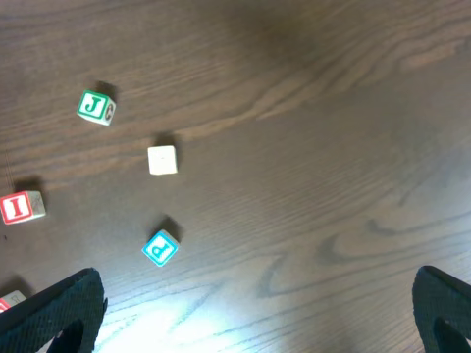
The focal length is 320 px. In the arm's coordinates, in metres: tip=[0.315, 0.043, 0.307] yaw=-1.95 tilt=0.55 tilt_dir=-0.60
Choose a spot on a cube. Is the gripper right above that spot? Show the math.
Cube: pixel (161, 248)
Spot straight below the gripper: (221, 228)
Gap right in the image ≈ -0.070 m
Gap up in the image ≈ -0.021 m
Image right, in the arm's axes = (cos(yaw), sin(yaw)) = (cos(-1.95), sin(-1.95)) = (-0.370, -0.929)
Image up, in the arm's axes = (-sin(yaw), cos(yaw)) = (0.929, -0.370)
Move = gap right × image right + gap up × image up = -0.070 × (-0.370, -0.929) + (-0.021) × (0.929, -0.370) = (0.006, 0.073) m
New position = tip + move = (0.315, 0.043) + (0.006, 0.073) = (0.321, 0.116) m
Length of the move = √(0.006² + 0.073²) = 0.073 m
Lined up (within 0.02 m)? 0.073 ≥ 0.02, so no
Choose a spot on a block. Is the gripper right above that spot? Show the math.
Block: pixel (22, 205)
Spot straight below the gripper: (221, 228)
Gap right in the image ≈ -0.222 m
Gap up in the image ≈ 0.028 m
Image right, in the arm's axes = (cos(yaw), sin(yaw)) = (cos(-1.95), sin(-1.95)) = (-0.370, -0.929)
Image up, in the arm's axes = (-sin(yaw), cos(yaw)) = (0.929, -0.370)
Move = gap right × image right + gap up × image up = -0.222 × (-0.370, -0.929) + 0.028 × (0.929, -0.370) = (0.108, 0.196) m
New position = tip + move = (0.315, 0.043) + (0.108, 0.196) = (0.423, 0.239) m
Length of the move = √(0.108² + 0.196²) = 0.224 m
Lined up (within 0.02 m)? 0.224 ≥ 0.02, so no
